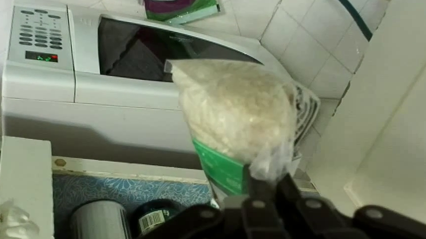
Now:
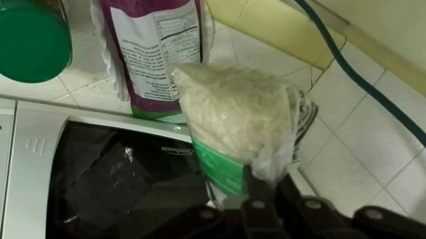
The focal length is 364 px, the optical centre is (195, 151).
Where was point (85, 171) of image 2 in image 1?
[117, 52]
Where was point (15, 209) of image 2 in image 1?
[79, 54]
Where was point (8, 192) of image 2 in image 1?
[73, 46]
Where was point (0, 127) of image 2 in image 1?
[59, 17]
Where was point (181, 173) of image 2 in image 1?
[185, 56]
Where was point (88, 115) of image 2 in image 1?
[115, 15]
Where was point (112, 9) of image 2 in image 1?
out of view
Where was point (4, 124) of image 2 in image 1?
[62, 16]
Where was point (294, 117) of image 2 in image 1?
moved
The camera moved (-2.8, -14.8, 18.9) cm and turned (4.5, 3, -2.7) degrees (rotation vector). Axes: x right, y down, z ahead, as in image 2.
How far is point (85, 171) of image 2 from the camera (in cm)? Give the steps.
Match in image 1: (117, 52)
Lens distortion: small
Corrected for the turn = (117, 52) rotated by (-4.5, -3, 2.7) degrees = (103, 77)
Disparity in y = 77 - 171 = -94 px
Pixels from centre = 77 - 151 = -74 px
Depth = (focal length × move down - pixels from centre × move ahead) / disparity = (364 × (-14.8) - (-74) × 18.9) / (-94) = (-5387.2 - (-1398.6)) / (-94) = -3988.6 / (-94) = 42.4 cm
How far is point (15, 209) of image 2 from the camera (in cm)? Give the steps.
Match in image 1: (79, 54)
Lens distortion: small
Corrected for the turn = (79, 54) rotated by (-4.5, -3, 2.7) degrees = (64, 77)
Disparity in y = 77 - 209 = -132 px
Pixels from centre = 77 - 151 = -74 px
Depth = (focal length × move down - pixels from centre × move ahead) / disparity = (364 × (-14.8) - (-74) × 18.9) / (-132) = (-5387.2 - (-1398.6)) / (-132) = -3988.6 / (-132) = 30.2 cm
